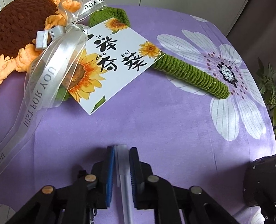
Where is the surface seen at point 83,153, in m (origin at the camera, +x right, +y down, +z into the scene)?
(-0.050, 0.038, 0.119)

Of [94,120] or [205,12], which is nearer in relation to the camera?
[94,120]

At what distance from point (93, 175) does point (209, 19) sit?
0.763 metres

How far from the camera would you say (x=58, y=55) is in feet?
0.314

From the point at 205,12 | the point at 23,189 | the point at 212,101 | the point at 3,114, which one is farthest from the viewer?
the point at 205,12

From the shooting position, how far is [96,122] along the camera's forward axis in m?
0.134

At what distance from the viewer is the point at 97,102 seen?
0.391 feet

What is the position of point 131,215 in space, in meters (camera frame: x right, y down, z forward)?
(-0.003, 0.094, 0.102)

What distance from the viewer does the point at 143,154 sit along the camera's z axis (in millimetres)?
130

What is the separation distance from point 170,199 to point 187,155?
8.4 centimetres

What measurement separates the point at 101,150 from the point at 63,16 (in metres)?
0.158

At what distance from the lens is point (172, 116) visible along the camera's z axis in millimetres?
154

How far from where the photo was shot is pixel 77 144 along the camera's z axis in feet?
0.398

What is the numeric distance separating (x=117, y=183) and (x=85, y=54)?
132 millimetres

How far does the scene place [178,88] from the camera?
0.172 metres

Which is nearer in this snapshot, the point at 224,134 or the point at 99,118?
the point at 99,118

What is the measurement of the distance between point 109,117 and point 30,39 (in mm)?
144

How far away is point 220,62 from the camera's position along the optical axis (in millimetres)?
220

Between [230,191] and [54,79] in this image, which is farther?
[230,191]

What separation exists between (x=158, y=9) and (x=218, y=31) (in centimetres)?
17.5

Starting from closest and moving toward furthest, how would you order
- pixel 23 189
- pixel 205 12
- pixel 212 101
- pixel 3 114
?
1. pixel 23 189
2. pixel 3 114
3. pixel 212 101
4. pixel 205 12

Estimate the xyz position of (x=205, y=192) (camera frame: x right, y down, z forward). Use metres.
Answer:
(0.041, 0.046, 0.065)

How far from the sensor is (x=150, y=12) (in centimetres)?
25.7
